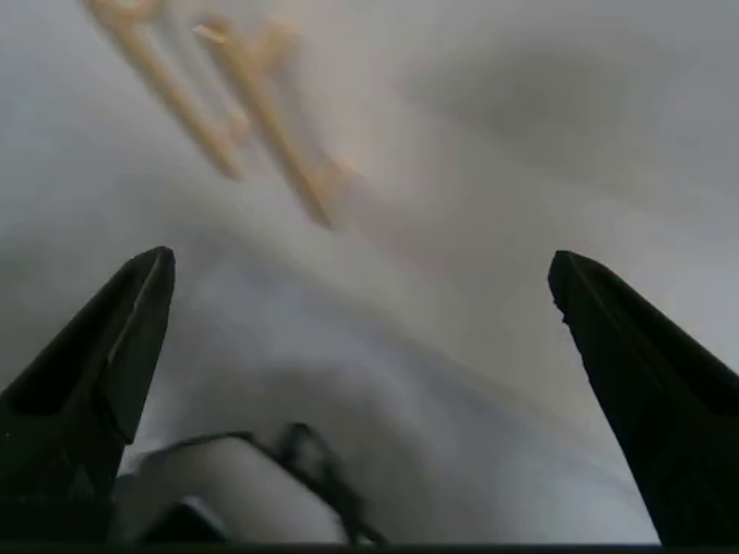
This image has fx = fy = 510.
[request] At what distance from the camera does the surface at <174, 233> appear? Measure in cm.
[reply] 87.7cm
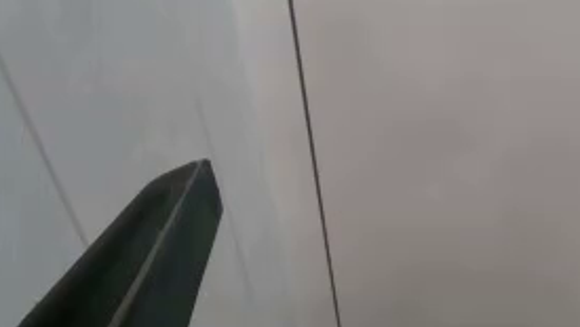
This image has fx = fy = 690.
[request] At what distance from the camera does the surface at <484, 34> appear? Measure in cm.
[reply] 43.6cm
